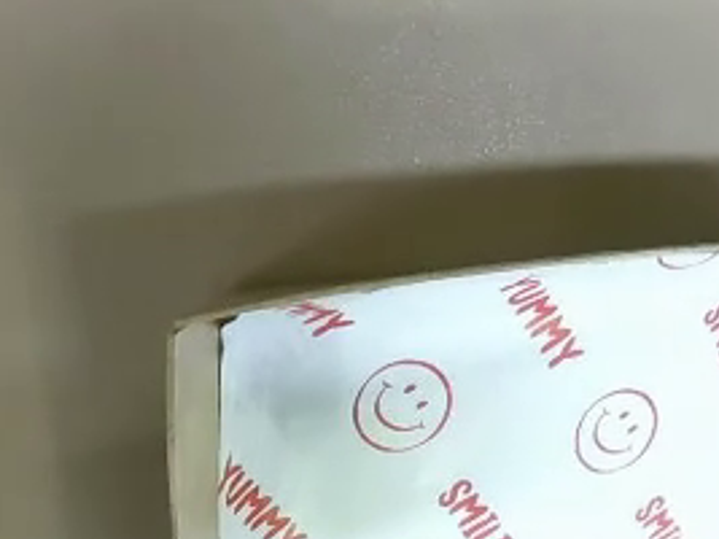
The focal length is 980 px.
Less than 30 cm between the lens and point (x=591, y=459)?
Yes.
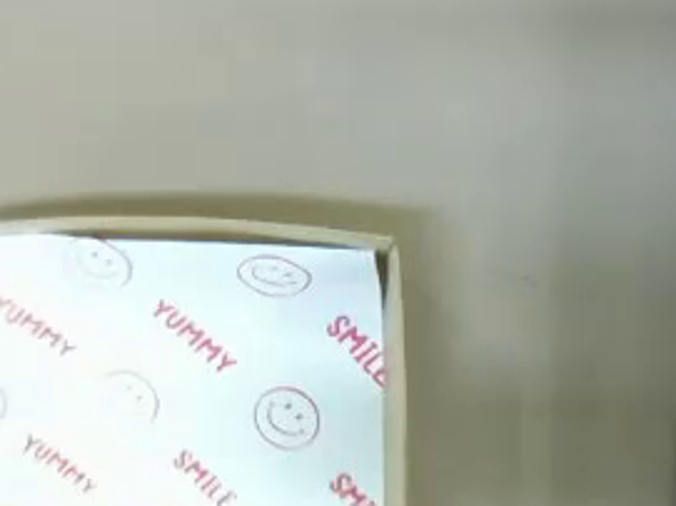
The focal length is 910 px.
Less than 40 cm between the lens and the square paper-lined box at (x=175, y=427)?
Yes.
